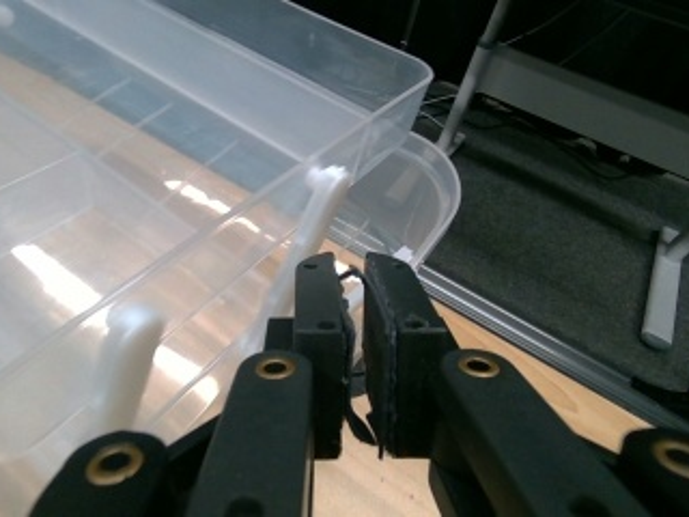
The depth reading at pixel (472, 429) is six centimetres.
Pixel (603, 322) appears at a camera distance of one hundred twenty-nine centimetres.
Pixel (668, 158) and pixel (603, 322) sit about forty-nine centimetres from each other.
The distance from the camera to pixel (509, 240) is one hundred forty-three centimetres.
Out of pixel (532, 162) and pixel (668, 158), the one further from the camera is pixel (532, 162).
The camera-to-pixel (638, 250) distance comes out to one hundred fifty centimetres.
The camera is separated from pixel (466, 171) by one hundred sixty-two centimetres.
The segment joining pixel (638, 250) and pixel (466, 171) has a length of fifty-eight centimetres.
